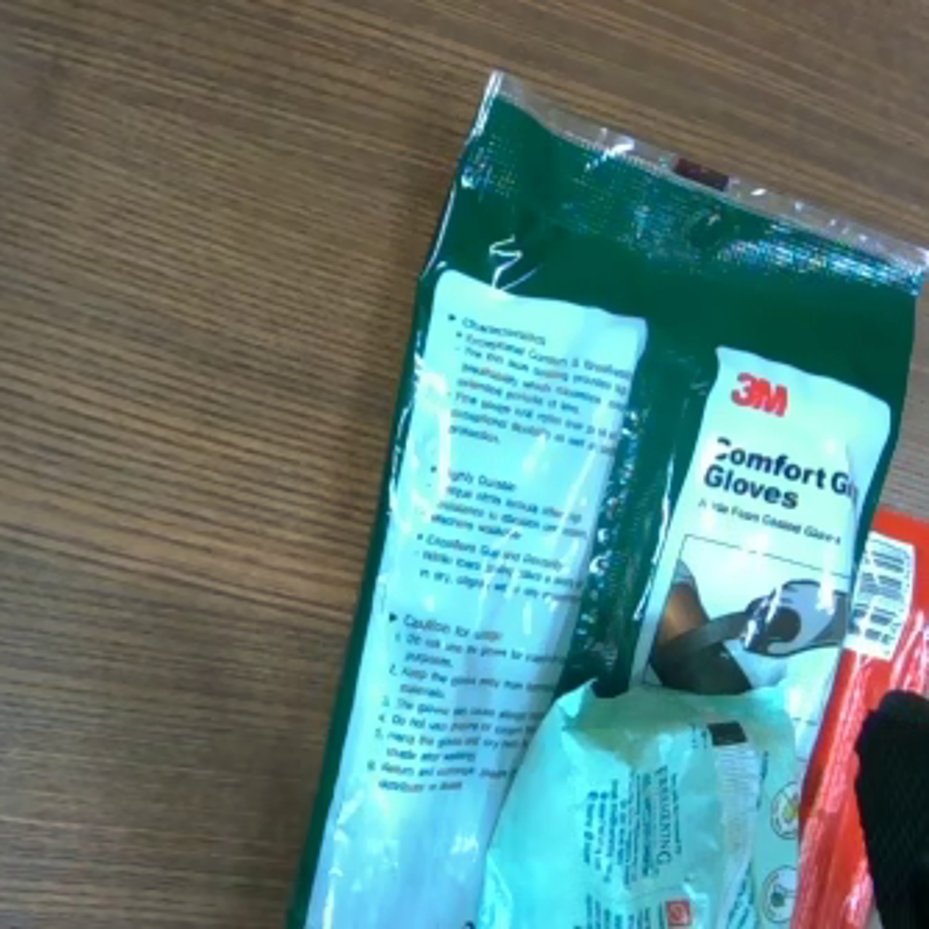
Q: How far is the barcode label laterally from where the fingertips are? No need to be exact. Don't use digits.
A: Thirteen centimetres to the right.
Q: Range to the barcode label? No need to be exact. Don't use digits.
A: Twenty-four centimetres.
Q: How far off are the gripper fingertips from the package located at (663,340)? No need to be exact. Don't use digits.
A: Fourteen centimetres.
